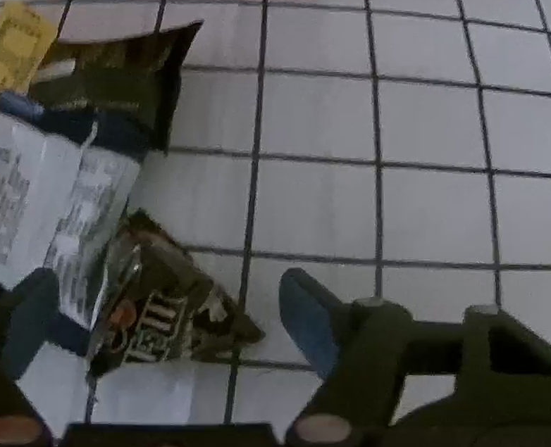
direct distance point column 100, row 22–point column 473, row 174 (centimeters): 17.7
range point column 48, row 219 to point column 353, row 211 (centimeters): 10.9
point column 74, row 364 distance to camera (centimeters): 17.3
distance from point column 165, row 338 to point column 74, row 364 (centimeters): 5.6
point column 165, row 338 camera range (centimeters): 13.9
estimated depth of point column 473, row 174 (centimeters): 20.1
